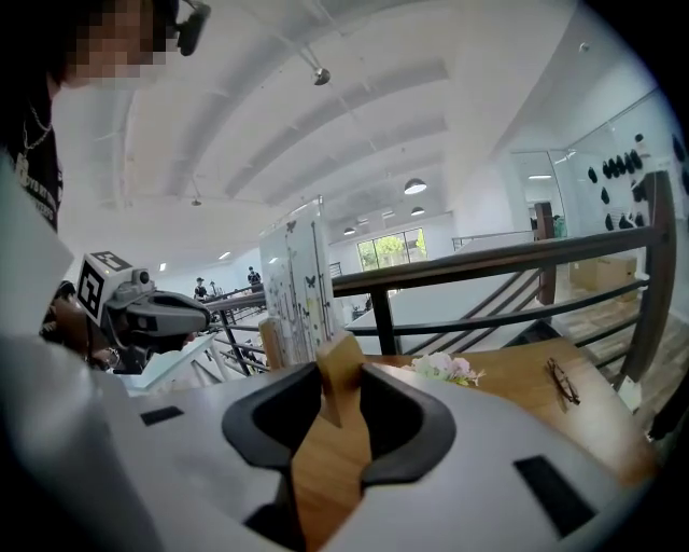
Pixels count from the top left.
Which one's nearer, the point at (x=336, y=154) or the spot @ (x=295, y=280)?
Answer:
the spot @ (x=295, y=280)
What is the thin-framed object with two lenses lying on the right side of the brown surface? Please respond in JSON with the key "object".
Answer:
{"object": "eyeglasses"}
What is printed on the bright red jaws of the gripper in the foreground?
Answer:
The jaws are black, not red.
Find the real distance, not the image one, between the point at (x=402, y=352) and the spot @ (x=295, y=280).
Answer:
about 7.6 feet
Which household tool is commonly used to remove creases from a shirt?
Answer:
A clothes iron
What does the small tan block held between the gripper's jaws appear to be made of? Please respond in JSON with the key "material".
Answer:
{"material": "wood"}
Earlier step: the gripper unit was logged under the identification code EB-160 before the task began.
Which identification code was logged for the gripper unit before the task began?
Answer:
EB-160
